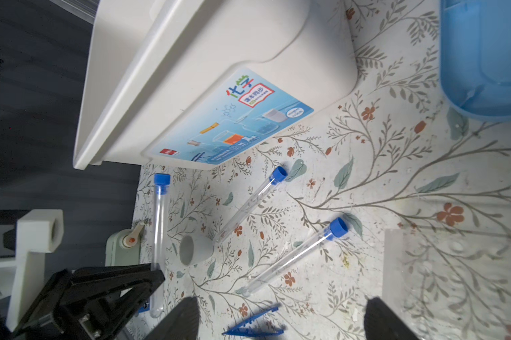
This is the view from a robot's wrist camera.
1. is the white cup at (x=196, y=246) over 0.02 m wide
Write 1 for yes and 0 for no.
1
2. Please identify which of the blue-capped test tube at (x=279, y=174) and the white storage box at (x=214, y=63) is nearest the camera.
white storage box
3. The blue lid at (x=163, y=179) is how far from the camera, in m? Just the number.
0.24
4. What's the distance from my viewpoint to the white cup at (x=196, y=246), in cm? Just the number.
32
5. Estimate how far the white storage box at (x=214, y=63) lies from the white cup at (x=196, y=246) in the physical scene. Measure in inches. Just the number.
10
